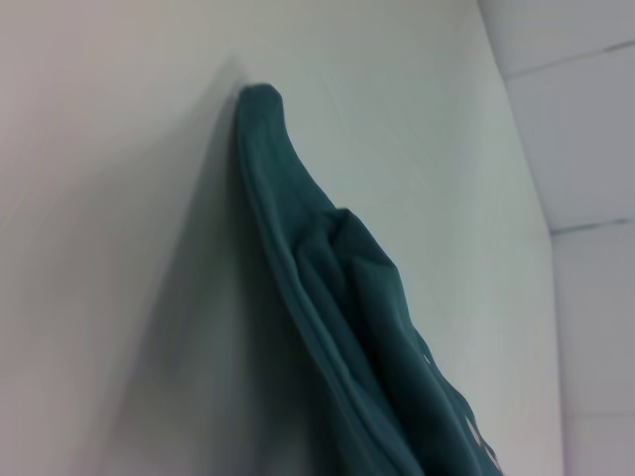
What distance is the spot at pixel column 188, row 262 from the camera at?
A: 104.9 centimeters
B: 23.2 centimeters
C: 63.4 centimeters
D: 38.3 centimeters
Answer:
B
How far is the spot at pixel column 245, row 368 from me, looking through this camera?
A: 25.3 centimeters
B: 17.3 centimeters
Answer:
A
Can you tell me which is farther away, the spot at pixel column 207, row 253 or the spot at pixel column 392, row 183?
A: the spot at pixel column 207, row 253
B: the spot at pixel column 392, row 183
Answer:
B
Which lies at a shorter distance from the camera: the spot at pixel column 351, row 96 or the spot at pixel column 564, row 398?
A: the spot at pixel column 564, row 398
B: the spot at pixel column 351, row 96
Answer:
B
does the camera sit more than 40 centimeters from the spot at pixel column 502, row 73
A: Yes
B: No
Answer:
A
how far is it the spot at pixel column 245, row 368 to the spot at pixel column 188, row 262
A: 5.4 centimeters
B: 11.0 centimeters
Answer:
A
